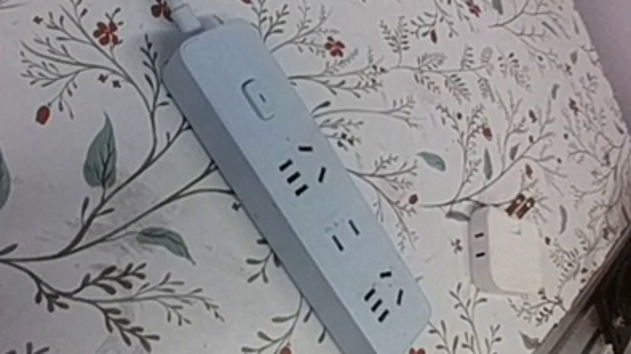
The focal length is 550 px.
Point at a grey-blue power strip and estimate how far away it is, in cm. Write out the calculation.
Pixel: (245, 110)
Edges: (254, 224), (343, 166)
Size in the image = sqrt((343 - 254)**2 + (224 - 166)**2) = 106 px
Physical size ~ 4.7 cm
Depth = focal length * physical size / size in the image = 550 * 4.7 / 106 = 24.4 cm
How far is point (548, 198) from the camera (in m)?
0.405
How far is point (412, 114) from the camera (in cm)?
33.5
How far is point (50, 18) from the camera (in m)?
0.219
